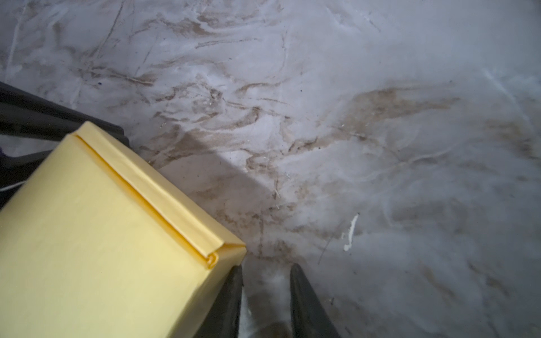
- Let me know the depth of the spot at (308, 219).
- It's roughly 105 mm from the lens.
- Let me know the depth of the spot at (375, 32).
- It's roughly 132 mm from the lens.
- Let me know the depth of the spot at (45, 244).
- It's roughly 92 mm from the lens.
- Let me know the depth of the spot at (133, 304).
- It's roughly 74 mm from the lens.
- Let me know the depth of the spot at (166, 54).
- It's roughly 167 mm from the lens.
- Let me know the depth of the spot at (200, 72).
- It's roughly 152 mm from the lens.
